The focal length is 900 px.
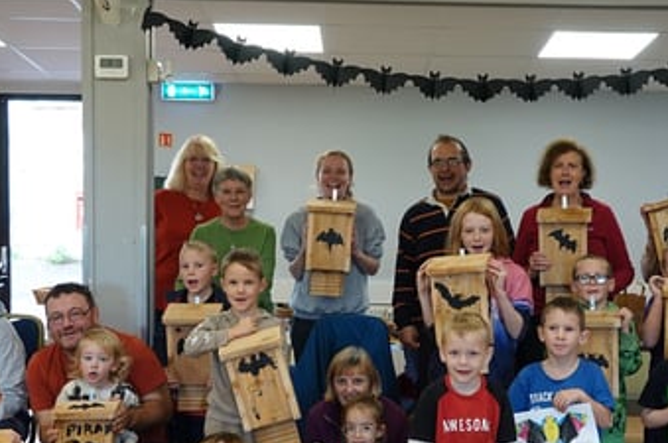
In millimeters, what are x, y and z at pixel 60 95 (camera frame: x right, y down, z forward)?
(-2263, -1041, 7760)

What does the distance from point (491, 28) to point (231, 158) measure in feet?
9.53

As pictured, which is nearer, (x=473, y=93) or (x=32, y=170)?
(x=473, y=93)

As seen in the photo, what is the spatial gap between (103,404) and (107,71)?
1.96 meters

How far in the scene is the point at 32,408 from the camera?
349cm

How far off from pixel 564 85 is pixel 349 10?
1.31 m

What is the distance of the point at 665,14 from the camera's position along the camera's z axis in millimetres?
4869

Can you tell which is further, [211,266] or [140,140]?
[140,140]

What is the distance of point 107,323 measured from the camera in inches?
180

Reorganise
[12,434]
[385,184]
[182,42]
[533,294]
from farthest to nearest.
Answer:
[385,184] → [182,42] → [533,294] → [12,434]

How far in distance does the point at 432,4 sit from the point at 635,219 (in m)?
3.77

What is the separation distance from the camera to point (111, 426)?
3.11 metres

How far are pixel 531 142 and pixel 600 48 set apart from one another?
1682 mm

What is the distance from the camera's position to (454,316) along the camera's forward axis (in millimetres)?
3008

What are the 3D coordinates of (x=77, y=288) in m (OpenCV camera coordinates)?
(-0.98, 0.26, 3.56)

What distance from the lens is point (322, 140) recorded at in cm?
764

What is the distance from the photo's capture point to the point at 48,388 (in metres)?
3.48

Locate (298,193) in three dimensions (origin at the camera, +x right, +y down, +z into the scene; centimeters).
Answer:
(-29, -23, 760)

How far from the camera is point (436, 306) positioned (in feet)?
10.5

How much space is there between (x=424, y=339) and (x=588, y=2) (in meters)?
1.98

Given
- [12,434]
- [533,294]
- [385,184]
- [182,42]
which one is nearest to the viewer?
[12,434]

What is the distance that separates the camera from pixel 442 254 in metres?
3.60

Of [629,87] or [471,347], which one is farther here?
[629,87]
